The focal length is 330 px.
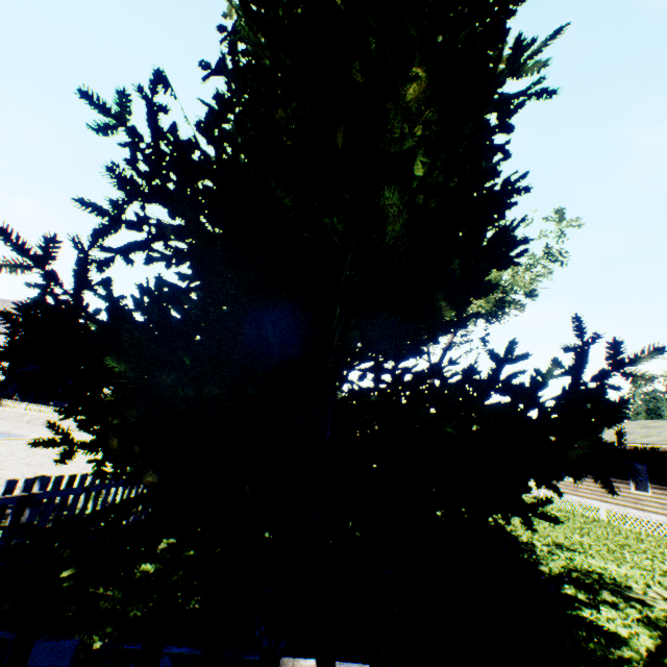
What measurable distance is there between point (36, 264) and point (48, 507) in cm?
467

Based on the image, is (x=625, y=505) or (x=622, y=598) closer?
(x=622, y=598)

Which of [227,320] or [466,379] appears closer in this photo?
[227,320]

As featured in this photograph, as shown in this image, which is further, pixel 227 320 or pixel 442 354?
pixel 442 354

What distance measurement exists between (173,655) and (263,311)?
158 cm

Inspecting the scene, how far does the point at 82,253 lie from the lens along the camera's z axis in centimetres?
199

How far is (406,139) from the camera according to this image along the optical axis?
2.55 metres

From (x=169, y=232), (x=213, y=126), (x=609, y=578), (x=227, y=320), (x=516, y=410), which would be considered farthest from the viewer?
(x=609, y=578)

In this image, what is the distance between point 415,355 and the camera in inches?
155

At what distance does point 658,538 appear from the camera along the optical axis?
51.5 feet

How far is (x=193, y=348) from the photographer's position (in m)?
2.67

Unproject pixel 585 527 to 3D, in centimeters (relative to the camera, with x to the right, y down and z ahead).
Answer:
(1151, 889, 1526)

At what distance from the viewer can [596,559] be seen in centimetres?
984

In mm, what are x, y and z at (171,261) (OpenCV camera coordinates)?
(-1640, -733, 3375)

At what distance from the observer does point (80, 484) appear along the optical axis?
531 centimetres

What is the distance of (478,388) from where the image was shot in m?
2.67

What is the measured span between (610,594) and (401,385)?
23.3 feet

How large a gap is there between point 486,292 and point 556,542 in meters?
12.7

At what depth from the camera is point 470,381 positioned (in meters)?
2.69

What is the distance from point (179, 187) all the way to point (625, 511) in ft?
87.4

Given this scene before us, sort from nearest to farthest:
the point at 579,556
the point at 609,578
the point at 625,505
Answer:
the point at 609,578, the point at 579,556, the point at 625,505

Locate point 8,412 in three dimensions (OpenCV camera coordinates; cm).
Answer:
(-2186, 530, 2245)

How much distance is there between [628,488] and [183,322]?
25749 mm
